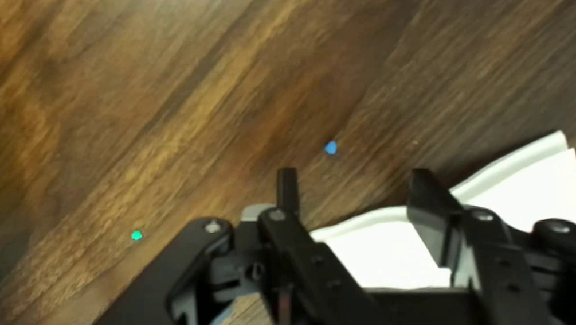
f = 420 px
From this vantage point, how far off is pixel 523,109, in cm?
17.4

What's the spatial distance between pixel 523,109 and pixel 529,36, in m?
0.029

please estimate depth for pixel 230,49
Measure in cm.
15.9

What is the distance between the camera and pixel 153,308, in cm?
8.7

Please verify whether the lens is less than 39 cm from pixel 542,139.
yep

